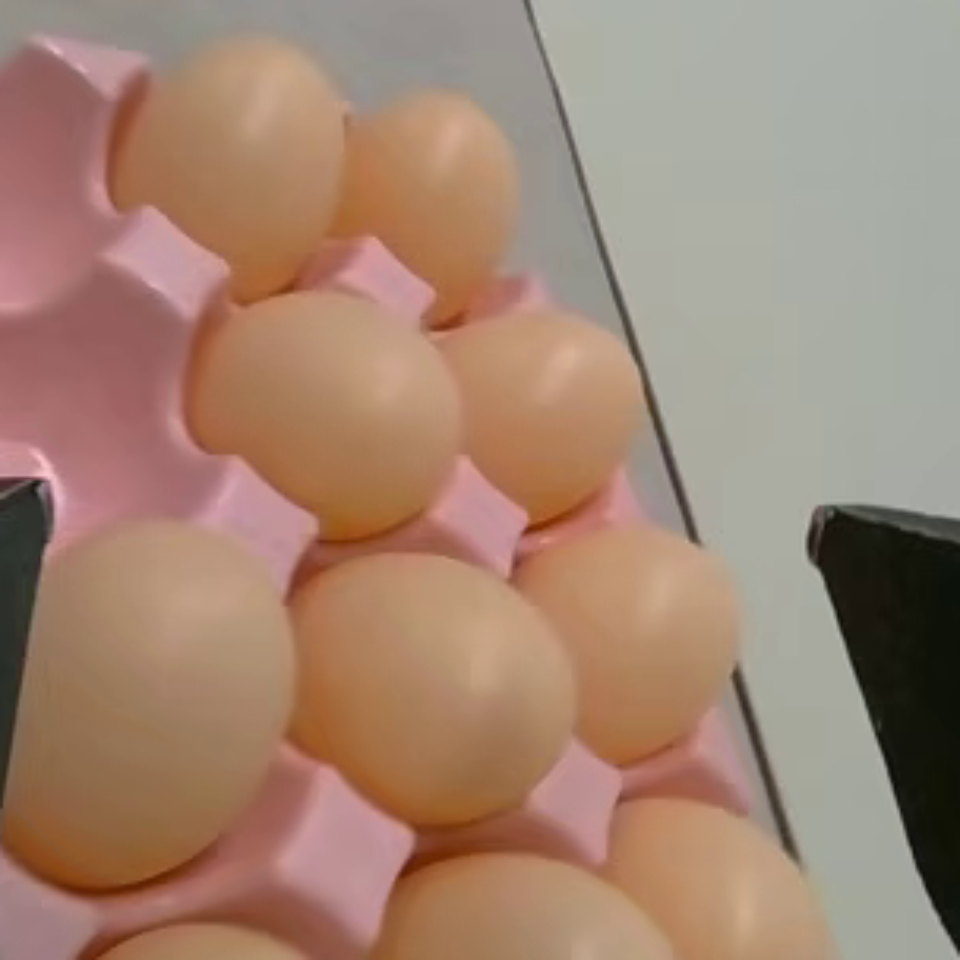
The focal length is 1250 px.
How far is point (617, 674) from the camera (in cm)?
20.7
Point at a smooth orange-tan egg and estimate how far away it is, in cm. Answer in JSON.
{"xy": [437, 677], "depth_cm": 17.4}
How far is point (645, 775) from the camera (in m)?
0.215
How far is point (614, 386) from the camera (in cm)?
23.5
